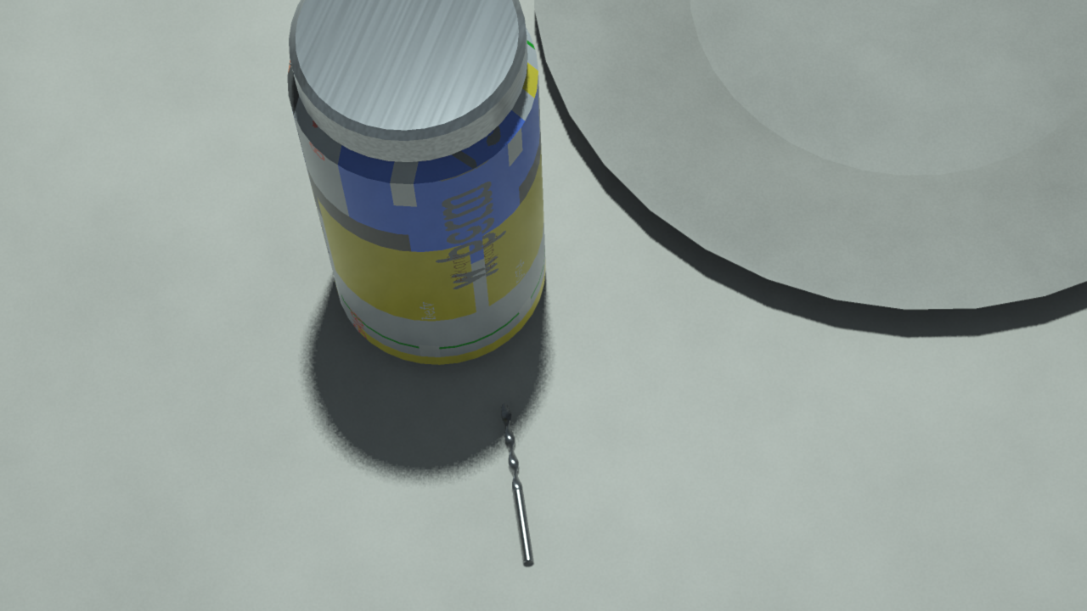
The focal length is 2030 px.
Operator: Depth of the jar at (424, 167) from the viewer?
Robot: 53.1 centimeters
Operator: The point at (146, 565) is how far from the camera?
Robot: 61.9 centimeters
Operator: What's the distance from my viewpoint to the point at (764, 484)?
Robot: 62.7 centimeters
Operator: How far is the point at (550, 85) from where the picture was taken?
Robot: 69.0 centimeters
Operator: Next, the distance between the jar at (424, 167) and the point at (966, 379).
Robot: 20.6 centimeters
Operator: How far off is the point at (306, 193) from whoever took this picture?
Robot: 67.3 centimeters
